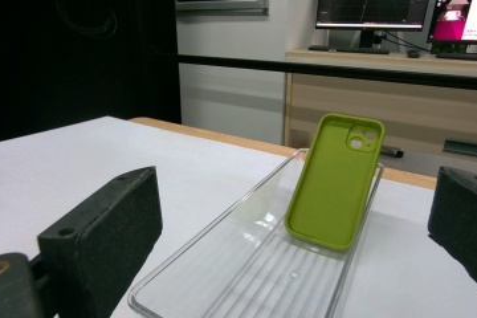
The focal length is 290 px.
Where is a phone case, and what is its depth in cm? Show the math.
Position in the image: (326, 208)
Opposite edges: (315, 243), (356, 117)
Span in pixels = sqrt((356 - 315)^2 + (243 - 117)^2) = 133 px
Physical span ≈ 15.3 cm
Distance = focal length * physical span / span in pixels = 290 * 15.3 / 133 = 33.4 cm
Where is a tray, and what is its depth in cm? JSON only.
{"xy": [247, 272], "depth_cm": 25.9}
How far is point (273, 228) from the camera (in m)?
0.32
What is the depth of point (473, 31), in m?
1.40
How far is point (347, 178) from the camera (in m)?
0.32
